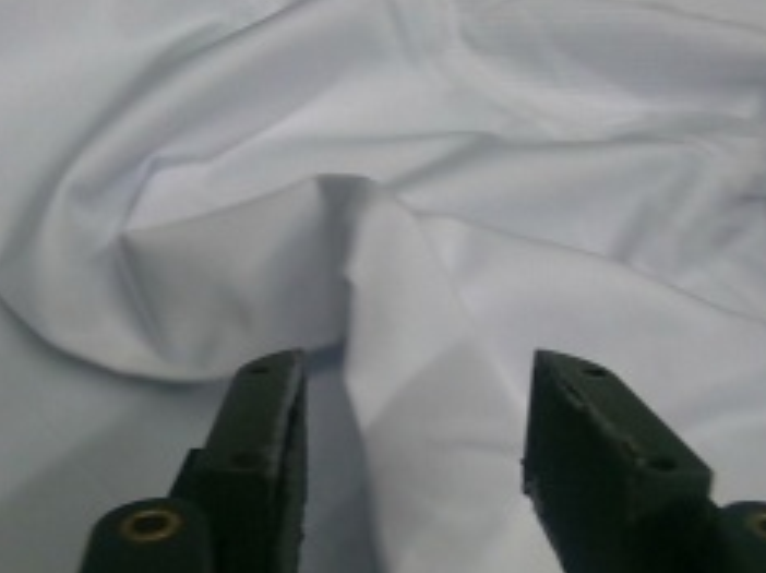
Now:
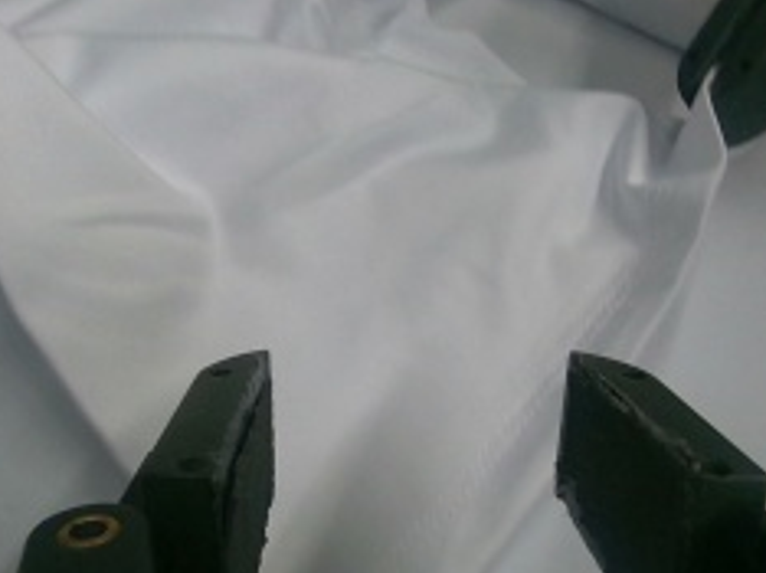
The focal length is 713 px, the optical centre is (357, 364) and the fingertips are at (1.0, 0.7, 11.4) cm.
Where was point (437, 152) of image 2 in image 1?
[762, 414]
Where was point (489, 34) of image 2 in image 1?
out of view
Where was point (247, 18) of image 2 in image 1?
[607, 227]
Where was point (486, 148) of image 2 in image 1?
out of view
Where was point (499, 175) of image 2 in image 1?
out of view
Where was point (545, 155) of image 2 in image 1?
out of view
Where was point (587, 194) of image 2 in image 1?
out of view
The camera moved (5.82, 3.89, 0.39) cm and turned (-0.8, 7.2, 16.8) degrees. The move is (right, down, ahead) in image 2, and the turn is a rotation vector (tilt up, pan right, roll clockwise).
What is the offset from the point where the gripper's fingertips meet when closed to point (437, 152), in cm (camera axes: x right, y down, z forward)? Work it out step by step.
In image 1: (762, 414)
Lens distortion: small
Without the rotation = (762, 414) rotated by (0.8, -7.2, -16.8) degrees = (648, 302)
Parallax in x = 648 - 437 = 211 px
Pixels from centre = 648 - 357 = 291 px
Depth = (focal length × move right - pixels from centre × move ahead) / parallax = (713 × 5.82 - 291 × 0.39) / 211 = (4149.66 - 113.49) / 211 = 4036.17 / 211 = 19.1 cm
Right of the camera = (x - centre x) × depth / focal length = (437 - 357) × 19.1 / 713 = 2.1 cm
Down from the camera = (y - centre y) × depth / focal length = (152 - 364) × 19.1 / 713 = -5.7 cm
From the fingertips = (right, down, depth) - fingertips = (2.1, -5.7, 19.1) - (1.0, 0.7, 11.4) = (1.1, -6.4, 7.7) cm
Would closing now pinch that exact spot? no
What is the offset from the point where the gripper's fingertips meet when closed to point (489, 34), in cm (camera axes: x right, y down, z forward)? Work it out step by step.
In image 1: out of view, so can't triangulate
Depth ≈ 22.8 cm
Right of the camera = (x - centre x) × depth / focal length = (489 - 357) × 22.8 / 713 = 4.2 cm
Down from the camera = (y - centre y) × depth / focal length = (34 - 364) × 22.8 / 713 = -10.6 cm
From the fingertips = (right, down, depth) - fingertips = (4.2, -10.6, 22.8) - (1.0, 0.7, 11.4) = (3.2, -11.3, 11.4) cm
Would closing now pinch that exact spot? no
